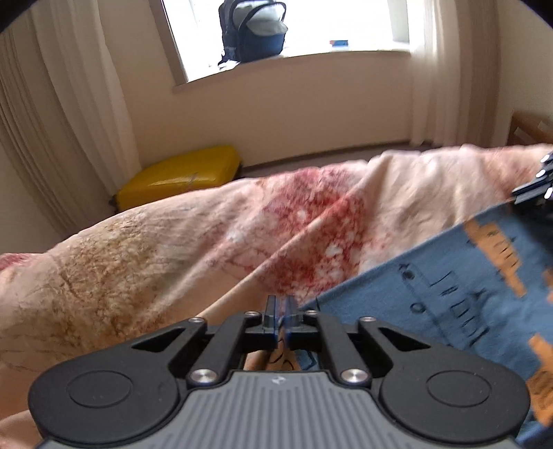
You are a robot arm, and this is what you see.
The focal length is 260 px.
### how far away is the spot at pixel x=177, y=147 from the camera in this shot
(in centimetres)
141.3 centimetres

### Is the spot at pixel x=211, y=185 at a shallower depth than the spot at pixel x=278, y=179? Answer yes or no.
No

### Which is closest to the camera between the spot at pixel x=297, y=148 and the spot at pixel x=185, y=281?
The spot at pixel x=185, y=281

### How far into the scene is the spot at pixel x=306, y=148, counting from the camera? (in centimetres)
148.9 centimetres

